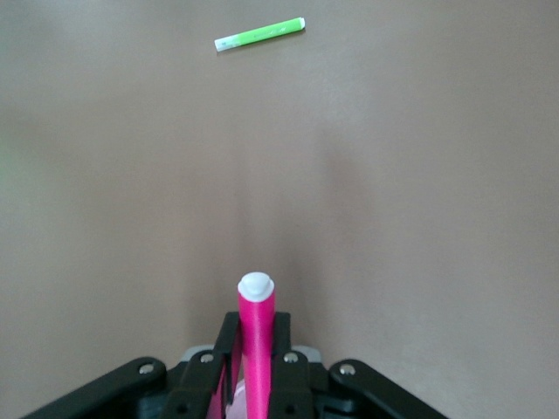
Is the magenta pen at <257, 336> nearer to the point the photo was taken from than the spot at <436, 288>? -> yes
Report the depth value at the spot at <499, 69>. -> It's roughly 0.396 metres from the lens.
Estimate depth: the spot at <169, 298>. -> About 0.359 metres.
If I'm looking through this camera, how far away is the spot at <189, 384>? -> 0.103 metres or so.
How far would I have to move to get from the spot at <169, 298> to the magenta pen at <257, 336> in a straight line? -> About 0.247 metres apart.
